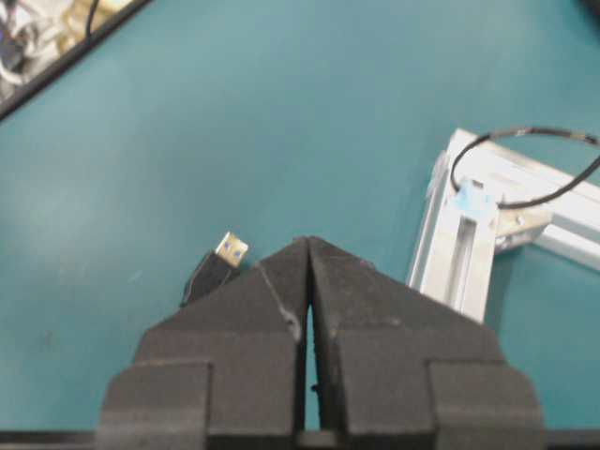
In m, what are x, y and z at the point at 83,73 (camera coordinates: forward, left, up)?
(0.325, 0.113, 0.085)

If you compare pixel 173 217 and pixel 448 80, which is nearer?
pixel 173 217

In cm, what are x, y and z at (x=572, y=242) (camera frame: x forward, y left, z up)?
(31.4, -14.3, -0.5)

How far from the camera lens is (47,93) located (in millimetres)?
311

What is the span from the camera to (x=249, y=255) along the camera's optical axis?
282 millimetres

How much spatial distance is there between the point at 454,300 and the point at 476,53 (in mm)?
230

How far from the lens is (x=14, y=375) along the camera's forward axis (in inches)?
8.90

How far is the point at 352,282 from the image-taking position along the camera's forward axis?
0.11 metres

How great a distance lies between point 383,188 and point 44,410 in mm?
195

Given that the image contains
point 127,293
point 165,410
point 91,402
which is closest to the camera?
point 165,410

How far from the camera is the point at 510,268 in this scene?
314 mm

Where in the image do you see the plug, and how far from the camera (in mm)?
(217, 265), 263 mm

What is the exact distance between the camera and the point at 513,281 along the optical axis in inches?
12.19

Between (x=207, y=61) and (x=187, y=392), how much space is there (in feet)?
1.01

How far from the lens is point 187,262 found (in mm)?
272

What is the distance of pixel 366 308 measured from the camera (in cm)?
9.3

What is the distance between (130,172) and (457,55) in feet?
0.80

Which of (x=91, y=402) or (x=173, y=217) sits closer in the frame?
(x=91, y=402)
